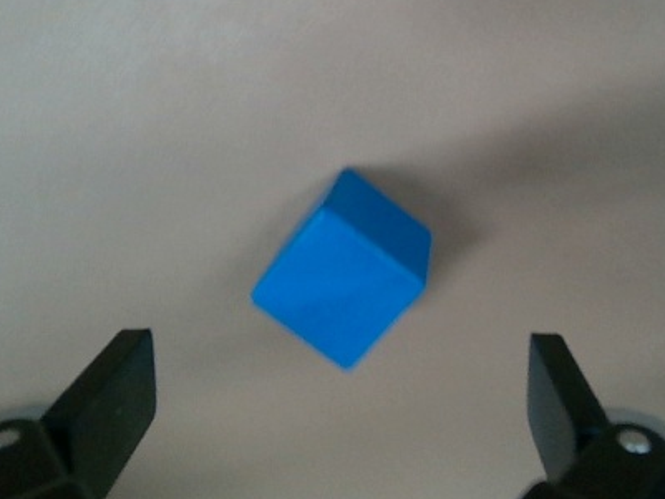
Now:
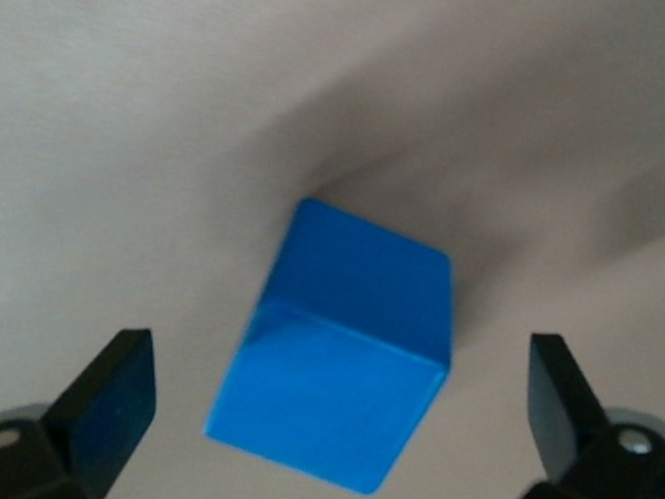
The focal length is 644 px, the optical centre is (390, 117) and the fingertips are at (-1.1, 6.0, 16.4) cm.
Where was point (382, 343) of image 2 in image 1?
[385, 257]
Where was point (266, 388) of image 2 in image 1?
[301, 271]
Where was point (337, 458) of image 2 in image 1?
[333, 334]
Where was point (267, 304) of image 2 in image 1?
[321, 213]
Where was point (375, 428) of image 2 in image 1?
[365, 316]
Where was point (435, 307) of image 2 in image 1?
[420, 251]
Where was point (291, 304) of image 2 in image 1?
[335, 217]
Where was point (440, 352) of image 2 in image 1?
[420, 270]
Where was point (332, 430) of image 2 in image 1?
[336, 312]
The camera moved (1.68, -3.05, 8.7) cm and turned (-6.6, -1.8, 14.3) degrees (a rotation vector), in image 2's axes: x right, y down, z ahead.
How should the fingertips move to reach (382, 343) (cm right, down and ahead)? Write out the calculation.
In image 1: (385, 257)
Lens distortion: small
Without the rotation = (385, 257) rotated by (6.6, 1.8, -14.3) degrees = (430, 176)
Parallax in y = 176 - 343 = -167 px
Pixels from centre = 176 - 117 = 59 px
Depth = (focal length · move down - pixels from centre · move ahead) / parallax = (644 · (-3.05) - 59 · 8.7) / (-167) = (-1964.2 - 513.3) / (-167) = -2477.5 / (-167) = 14.8 cm
Right of the camera = (x - centre x) · depth / focal length = (382 - 390) · 14.8 / 644 = -0.2 cm
Down from the camera = (y - centre y) · depth / focal length = (343 - 117) · 14.8 / 644 = 5.2 cm
From the fingertips = (right, down, depth) - fingertips = (-0.2, 5.2, 14.8) - (-1.1, 6.0, 16.4) = (0.9, -0.8, -1.6) cm
Between the fingers? yes
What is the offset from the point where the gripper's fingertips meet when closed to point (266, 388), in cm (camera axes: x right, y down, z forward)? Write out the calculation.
In image 1: (301, 271)
Lens distortion: small
Without the rotation = (301, 271) rotated by (6.6, 1.8, -14.3) degrees = (354, 209)
Parallax in y = 209 - 388 = -179 px
Pixels from centre = 209 - 117 = 92 px
Depth = (focal length · move down - pixels from centre · move ahead) / parallax = (644 · (-3.05) - 92 · 8.7) / (-179) = (-1964.2 - 800.4) / (-179) = -2764.6 / (-179) = 15.4 cm
Right of the camera = (x - centre x) · depth / focal length = (266 - 390) · 15.4 / 644 = -3.0 cm
Down from the camera = (y - centre y) · depth / focal length = (388 - 117) · 15.4 / 644 = 6.5 cm
From the fingertips = (right, down, depth) - fingertips = (-3.0, 6.5, 15.4) - (-1.1, 6.0, 16.4) = (-1.9, 0.5, -1.0) cm
Between the fingers? yes
